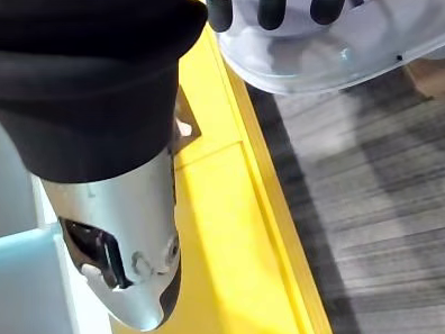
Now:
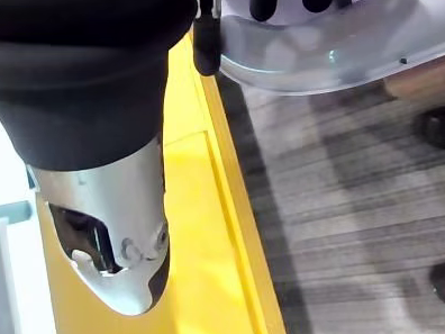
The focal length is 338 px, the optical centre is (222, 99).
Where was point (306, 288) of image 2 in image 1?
[354, 296]
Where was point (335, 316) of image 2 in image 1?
[386, 325]
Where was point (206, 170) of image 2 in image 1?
[244, 180]
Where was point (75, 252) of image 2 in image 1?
on the gripper
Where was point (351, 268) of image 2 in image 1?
[399, 274]
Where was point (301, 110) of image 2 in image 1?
[335, 116]
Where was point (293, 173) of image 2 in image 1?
[332, 180]
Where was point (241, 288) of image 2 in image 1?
[285, 295]
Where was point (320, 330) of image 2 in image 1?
out of view
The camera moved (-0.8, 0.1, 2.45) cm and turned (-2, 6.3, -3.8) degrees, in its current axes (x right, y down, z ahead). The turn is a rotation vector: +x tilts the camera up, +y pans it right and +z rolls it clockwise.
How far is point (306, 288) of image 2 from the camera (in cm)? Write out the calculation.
In image 1: (354, 296)
Lens distortion: small
With the camera's turn undone = (354, 296) rotated by (2, -6.3, 3.8) degrees = (299, 281)
Parallax in x = 299 - 306 = -7 px, too small to triangulate
Depth by eye ≈ 64.1 cm
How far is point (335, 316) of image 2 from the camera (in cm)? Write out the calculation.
In image 1: (386, 325)
Lens distortion: small
With the camera's turn undone = (386, 325) rotated by (2, -6.3, 3.8) degrees = (326, 308)
Parallax in x = 326 - 335 = -9 px, too small to triangulate
Depth by eye ≈ 61.2 cm
